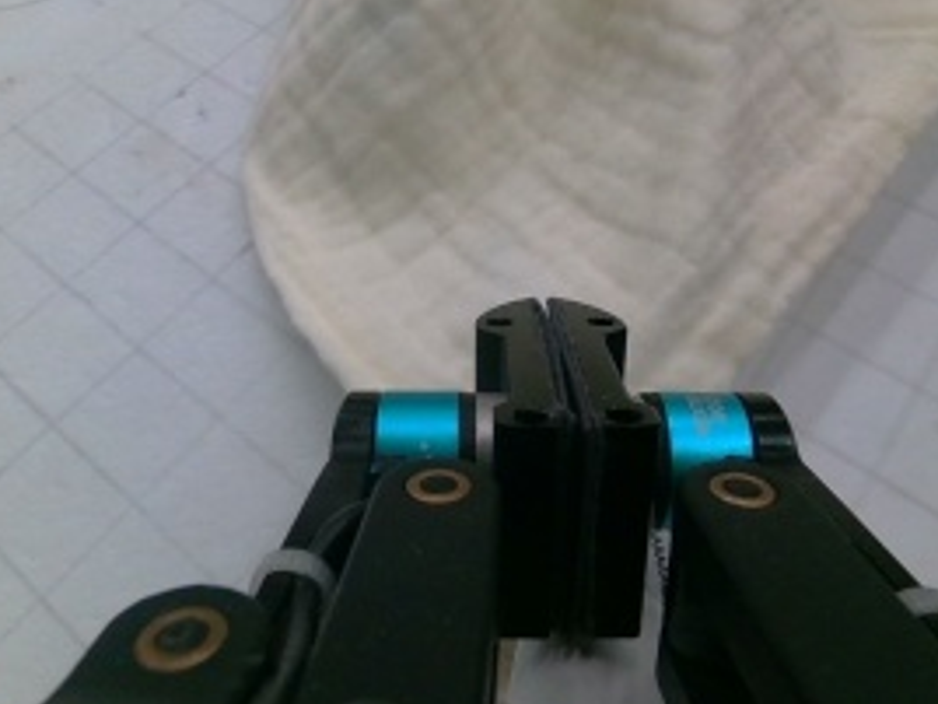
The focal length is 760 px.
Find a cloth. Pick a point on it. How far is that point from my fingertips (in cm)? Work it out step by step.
Where the fingertips would meet: at (538, 372), depth ~ 11.2 cm
Cloth: at (600, 99), depth ~ 15.7 cm
Forward = object depth - fingertip depth = 15.7 - 11.2 = 4.5 cm
Right of the fingertips ~ 1.7 cm
Down from the fingertips ~ -5.4 cm
Straight-line distance = sqrt(forward**2 + right**2 + down**2) = sqrt(4.5**2 + 1.7**2 + (-5.4)**2) = 7.2 cm
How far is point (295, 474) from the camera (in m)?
0.131
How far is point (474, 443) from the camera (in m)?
0.084
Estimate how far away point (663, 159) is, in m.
0.148
